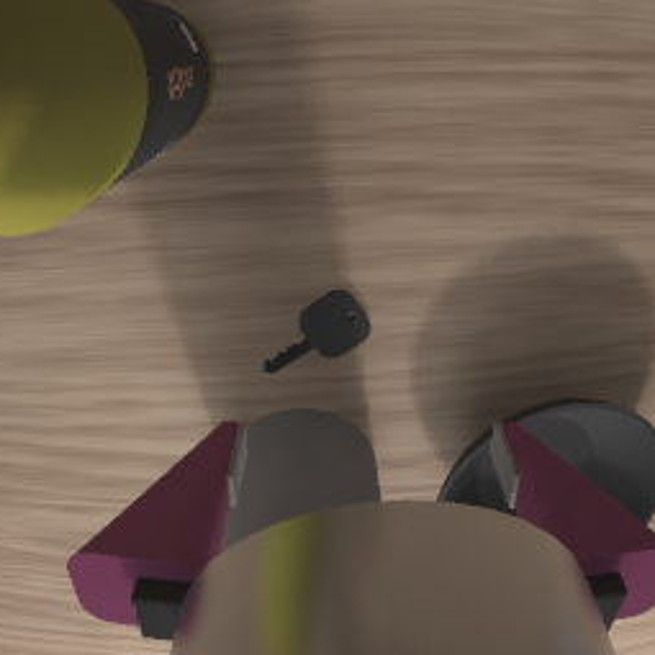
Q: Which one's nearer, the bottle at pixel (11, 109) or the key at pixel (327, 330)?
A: The bottle.
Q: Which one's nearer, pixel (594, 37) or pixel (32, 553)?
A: Pixel (594, 37).
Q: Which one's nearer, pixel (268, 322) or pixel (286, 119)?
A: Pixel (286, 119).
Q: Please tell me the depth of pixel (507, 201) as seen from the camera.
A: Around 257 millimeters.
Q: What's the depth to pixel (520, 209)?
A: Around 258 millimeters.
